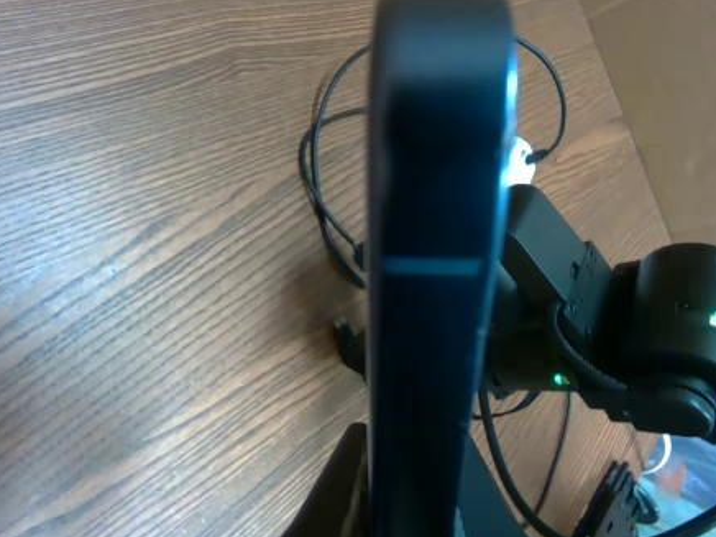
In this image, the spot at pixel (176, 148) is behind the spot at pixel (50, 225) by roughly 0.054m.
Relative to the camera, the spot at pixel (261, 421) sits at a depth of 0.388m.
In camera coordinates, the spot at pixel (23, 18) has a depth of 0.338m.
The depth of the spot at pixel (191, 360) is 0.365m.
